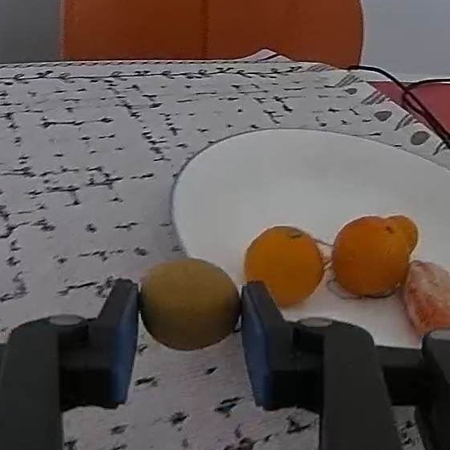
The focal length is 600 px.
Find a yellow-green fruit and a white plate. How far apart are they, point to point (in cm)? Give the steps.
Yellow-green fruit: pixel (187, 296), depth ≈ 13.6 cm
White plate: pixel (249, 183), depth ≈ 33.7 cm
Difference across the image ≈ 3.7 cm
Depth difference = 33.7 − 13.6 = 20.1 cm
Total distance = √(difference across the image² + depth difference²) = √(3.7² + 20.1²) = 20.4 cm
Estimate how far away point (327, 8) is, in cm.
85.8
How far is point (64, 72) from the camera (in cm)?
49.5
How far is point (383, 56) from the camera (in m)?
1.239
